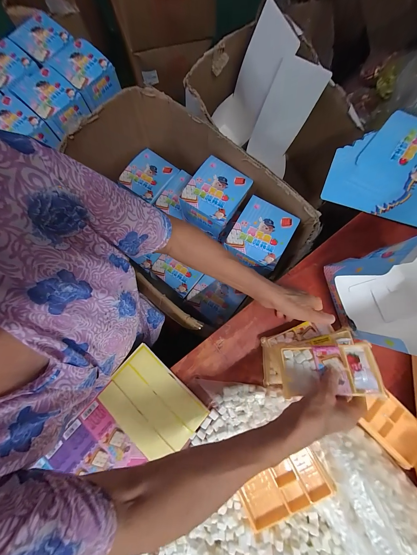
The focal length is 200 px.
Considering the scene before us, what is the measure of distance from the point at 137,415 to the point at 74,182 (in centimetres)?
37.6

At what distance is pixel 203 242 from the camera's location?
34.0 centimetres

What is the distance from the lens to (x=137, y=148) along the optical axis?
29.39 inches

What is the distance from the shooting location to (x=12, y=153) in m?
0.152

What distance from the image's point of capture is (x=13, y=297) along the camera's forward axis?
17.1 centimetres

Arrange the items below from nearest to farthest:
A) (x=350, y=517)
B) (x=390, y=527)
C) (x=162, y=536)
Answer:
(x=162, y=536) → (x=390, y=527) → (x=350, y=517)

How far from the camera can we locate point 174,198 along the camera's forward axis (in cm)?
71.3

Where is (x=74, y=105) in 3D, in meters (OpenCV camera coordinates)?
(-0.440, -0.567, 0.674)

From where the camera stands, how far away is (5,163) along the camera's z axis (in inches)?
5.72

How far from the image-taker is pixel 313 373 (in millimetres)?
316

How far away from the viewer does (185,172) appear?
2.381 feet

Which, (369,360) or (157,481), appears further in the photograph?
(369,360)

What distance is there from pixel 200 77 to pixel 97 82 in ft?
1.127

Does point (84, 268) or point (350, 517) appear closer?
point (84, 268)

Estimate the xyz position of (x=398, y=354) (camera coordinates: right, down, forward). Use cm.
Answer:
(36.6, 14.9, 39.4)

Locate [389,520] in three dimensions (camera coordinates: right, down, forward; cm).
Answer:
(26.6, 35.7, 30.1)

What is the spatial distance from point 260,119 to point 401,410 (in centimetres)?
95.5

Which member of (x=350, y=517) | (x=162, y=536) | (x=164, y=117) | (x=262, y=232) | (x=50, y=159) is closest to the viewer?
(x=50, y=159)

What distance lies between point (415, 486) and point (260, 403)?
0.954 ft

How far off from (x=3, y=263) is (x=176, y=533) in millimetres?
305

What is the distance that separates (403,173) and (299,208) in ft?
0.709

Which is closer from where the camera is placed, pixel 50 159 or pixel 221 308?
pixel 50 159

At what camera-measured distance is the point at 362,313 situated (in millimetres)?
419
